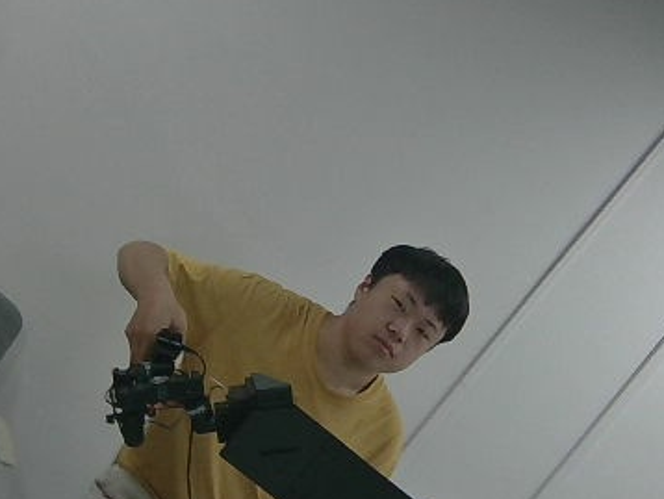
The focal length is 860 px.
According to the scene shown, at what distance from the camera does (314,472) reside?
1.063 meters

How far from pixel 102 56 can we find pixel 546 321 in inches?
52.21

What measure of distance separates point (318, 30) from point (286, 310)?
0.901m

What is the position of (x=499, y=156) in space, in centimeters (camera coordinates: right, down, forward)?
(43.3, -24.0, 226.3)

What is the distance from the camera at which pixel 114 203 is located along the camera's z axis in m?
2.140

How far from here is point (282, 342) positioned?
1.559 metres

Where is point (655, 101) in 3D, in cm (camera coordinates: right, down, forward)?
(84.5, -38.8, 230.9)

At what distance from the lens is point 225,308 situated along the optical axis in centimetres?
157.5

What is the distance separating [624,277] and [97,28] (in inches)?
59.11

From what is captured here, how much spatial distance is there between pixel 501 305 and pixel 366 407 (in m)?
0.809

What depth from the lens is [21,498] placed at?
7.050 feet

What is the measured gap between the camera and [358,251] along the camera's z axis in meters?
2.226

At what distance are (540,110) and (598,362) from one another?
2.252ft

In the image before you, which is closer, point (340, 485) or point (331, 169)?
point (340, 485)

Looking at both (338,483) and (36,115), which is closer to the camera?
(338,483)

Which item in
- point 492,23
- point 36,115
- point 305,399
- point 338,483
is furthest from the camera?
point 492,23

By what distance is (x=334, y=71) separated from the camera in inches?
86.38

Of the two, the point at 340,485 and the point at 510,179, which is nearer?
the point at 340,485

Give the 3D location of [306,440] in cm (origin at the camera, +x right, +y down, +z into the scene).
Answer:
(-3.1, 23.6, 106.2)

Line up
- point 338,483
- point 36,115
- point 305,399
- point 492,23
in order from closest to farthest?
point 338,483
point 305,399
point 36,115
point 492,23

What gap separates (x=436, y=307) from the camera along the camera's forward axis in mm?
1489

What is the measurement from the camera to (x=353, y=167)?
2.214m

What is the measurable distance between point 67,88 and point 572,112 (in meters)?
1.287
